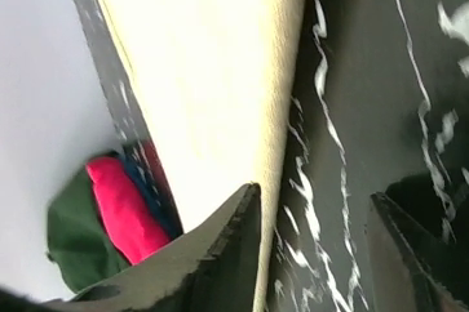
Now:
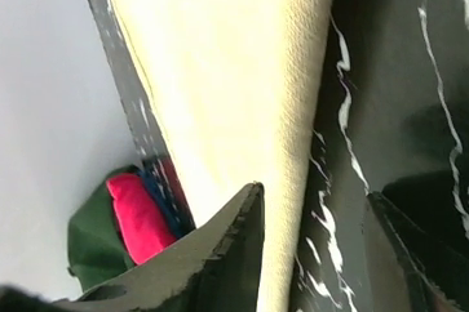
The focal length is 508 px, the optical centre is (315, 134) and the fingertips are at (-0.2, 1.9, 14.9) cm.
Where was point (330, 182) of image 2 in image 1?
[307, 149]
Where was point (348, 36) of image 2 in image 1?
[323, 0]
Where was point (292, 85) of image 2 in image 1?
[272, 50]
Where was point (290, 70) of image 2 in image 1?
[270, 34]
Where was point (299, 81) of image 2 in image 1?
[278, 46]
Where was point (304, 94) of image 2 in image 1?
[282, 59]
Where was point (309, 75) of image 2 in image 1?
[288, 40]
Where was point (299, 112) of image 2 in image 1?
[277, 77]
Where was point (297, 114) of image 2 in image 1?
[276, 79]
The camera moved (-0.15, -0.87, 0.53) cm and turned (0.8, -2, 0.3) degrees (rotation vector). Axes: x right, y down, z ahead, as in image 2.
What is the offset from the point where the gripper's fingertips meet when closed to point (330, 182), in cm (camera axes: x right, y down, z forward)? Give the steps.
Same point in image 1: (307, 149)
Lens distortion: small
With the camera's turn undone = (307, 149) rotated by (-0.8, 2, -0.3) degrees = (325, 156)
Shift in y = 156 − 182 = -26 px
Pixels from centre = 156 − 134 = 22 px
Depth = (focal length × move down − pixels from centre × move ahead) ÷ shift = (508 × (-0.87) − 22 × 0.53) ÷ (-26) = (-441.96 − 11.66) ÷ (-26) = -453.62 ÷ (-26) = 17.4 cm
Right of the camera = (x − centre x) × depth ÷ focal length = (330 − 315) × 17.4 ÷ 508 = 0.5 cm
Down from the camera = (y − centre y) × depth ÷ focal length = (182 − 134) × 17.4 ÷ 508 = 1.6 cm
Offset = (right, down, depth) − fingertips = (0.5, 1.6, 17.4) − (-0.2, 1.9, 14.9) = (0.7, -0.3, 2.5) cm
Between the fingers? no
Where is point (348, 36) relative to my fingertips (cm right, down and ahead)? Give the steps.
Same point in image 1: (323, 0)
Lens distortion: small
With the camera's turn undone = (323, 0) rotated by (-0.8, 2, -0.3) degrees = (340, 7)
Shift in y = 7 − 36 = -29 px
Pixels from centre = 7 − 134 = -127 px
Depth = (focal length × move down − pixels from centre × move ahead) ÷ shift = (508 × (-0.87) − (-127) × 0.53) ÷ (-29) = (-441.96 − (-67.31)) ÷ (-29) = -374.65 ÷ (-29) = 12.9 cm
Right of the camera = (x − centre x) × depth ÷ focal length = (348 − 315) × 12.9 ÷ 508 = 0.8 cm
Down from the camera = (y − centre y) × depth ÷ focal length = (36 − 134) × 12.9 ÷ 508 = -2.5 cm
Offset = (right, down, depth) − fingertips = (0.8, -2.5, 12.9) − (-0.2, 1.9, 14.9) = (1.0, -4.4, -2.0) cm
Between the fingers? no
